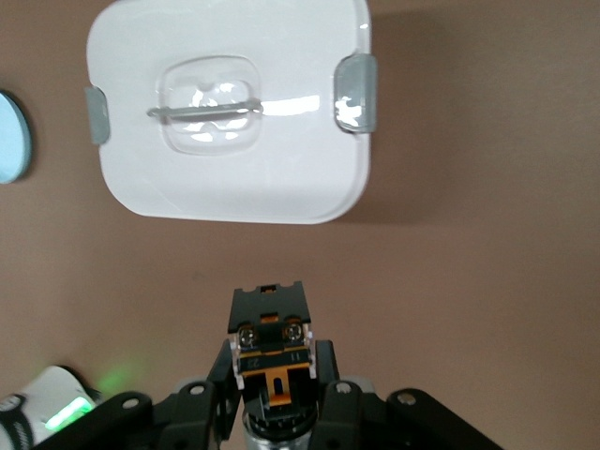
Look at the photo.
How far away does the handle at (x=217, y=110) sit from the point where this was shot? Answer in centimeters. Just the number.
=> 36.7
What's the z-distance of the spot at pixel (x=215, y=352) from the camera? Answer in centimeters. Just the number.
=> 64.6
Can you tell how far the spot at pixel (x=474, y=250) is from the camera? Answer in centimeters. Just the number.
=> 45.4
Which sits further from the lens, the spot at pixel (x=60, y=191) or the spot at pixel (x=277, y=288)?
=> spot at pixel (x=60, y=191)
